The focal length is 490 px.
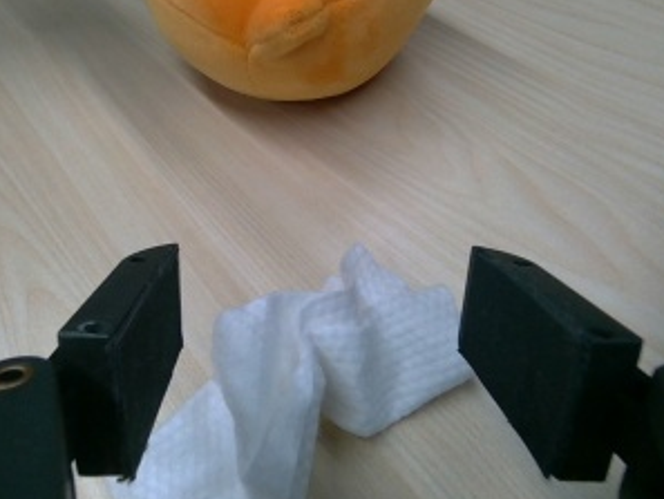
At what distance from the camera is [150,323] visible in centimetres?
7.9

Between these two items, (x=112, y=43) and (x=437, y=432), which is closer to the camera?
(x=437, y=432)

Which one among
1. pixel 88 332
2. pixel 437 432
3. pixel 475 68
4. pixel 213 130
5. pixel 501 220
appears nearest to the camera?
pixel 88 332

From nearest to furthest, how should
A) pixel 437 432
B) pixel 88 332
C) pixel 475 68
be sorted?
1. pixel 88 332
2. pixel 437 432
3. pixel 475 68

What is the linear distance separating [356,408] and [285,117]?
0.480 feet

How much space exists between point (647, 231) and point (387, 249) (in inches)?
3.72

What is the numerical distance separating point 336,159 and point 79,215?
4.57 inches

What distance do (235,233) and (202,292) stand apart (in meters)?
0.029

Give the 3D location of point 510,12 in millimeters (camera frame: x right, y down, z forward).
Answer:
(98, -131, 279)

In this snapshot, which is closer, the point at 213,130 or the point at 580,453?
the point at 580,453

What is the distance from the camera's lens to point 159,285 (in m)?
0.084

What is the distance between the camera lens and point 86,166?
21.8 cm

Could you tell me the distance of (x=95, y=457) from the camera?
0.069m

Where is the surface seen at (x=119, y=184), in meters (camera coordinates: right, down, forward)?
(-0.097, -0.030, 0.211)

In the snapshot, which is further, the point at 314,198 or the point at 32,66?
the point at 32,66

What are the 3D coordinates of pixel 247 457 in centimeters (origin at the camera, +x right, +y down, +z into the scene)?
(-2.0, 4.9, 11.3)

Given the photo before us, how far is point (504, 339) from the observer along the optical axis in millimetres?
90

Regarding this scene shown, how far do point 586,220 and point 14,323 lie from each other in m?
0.222

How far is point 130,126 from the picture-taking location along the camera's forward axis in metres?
0.234

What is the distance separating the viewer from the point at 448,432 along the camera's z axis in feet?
0.497

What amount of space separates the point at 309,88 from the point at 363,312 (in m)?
0.106

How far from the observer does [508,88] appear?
242 mm

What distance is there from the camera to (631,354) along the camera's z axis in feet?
0.235
